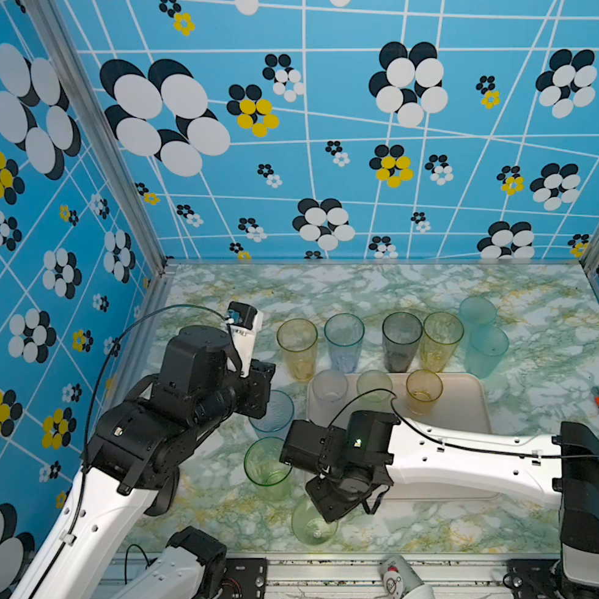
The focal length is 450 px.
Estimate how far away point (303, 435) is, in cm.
57.7
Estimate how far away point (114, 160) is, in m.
1.00
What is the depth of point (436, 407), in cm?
93.8
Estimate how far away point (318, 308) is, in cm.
113.2
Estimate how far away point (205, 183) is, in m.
1.09
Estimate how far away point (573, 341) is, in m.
1.06
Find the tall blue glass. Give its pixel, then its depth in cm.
(344, 332), 98.4 cm
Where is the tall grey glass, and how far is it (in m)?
(401, 333), 0.978 m
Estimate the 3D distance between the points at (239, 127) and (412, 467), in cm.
80.1
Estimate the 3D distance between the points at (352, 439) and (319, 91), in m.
0.72
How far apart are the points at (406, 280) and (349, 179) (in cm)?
30.3
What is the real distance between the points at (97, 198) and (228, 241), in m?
0.34
